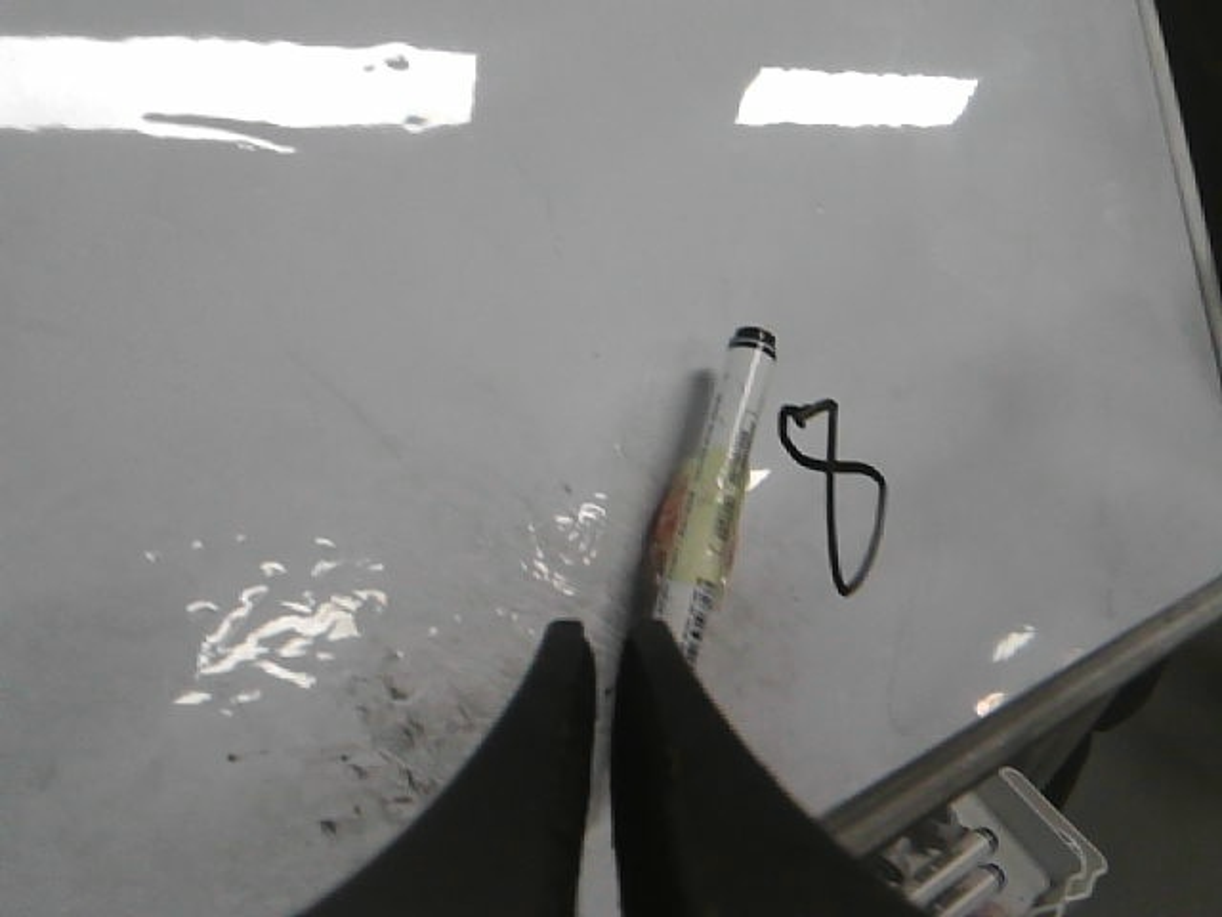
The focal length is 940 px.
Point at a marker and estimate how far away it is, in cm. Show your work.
Location: (697, 520)
Edge pixels: (674, 484), (741, 498)
Size in the image = √((741 - 674)² + (498 - 484)²) = 68 px
Real size ≈ 2.1 cm
Distance from the camera = focal length · real size / size in the image = 940 · 2.1 / 68 = 29.0 cm
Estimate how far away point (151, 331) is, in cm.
20.7
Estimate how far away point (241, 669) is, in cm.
21.0
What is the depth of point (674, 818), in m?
0.073
